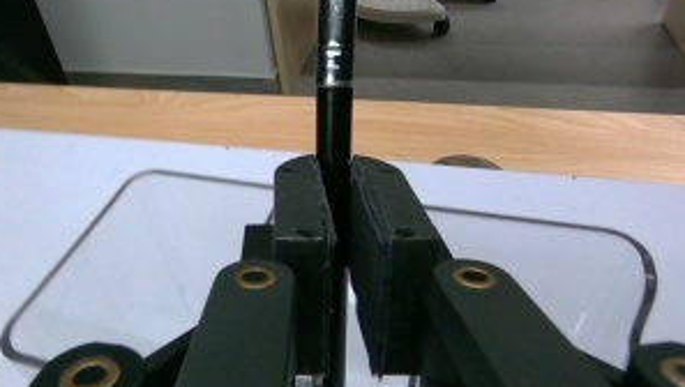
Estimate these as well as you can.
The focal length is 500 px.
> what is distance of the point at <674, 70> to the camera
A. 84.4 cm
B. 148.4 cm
B
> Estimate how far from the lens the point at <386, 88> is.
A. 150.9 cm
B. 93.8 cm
A
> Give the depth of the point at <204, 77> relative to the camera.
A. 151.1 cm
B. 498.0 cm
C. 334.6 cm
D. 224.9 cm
A
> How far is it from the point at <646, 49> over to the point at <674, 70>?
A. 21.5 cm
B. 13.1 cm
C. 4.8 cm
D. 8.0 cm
B
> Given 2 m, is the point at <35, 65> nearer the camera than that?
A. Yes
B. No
A
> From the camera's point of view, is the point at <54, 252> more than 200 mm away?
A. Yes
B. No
A
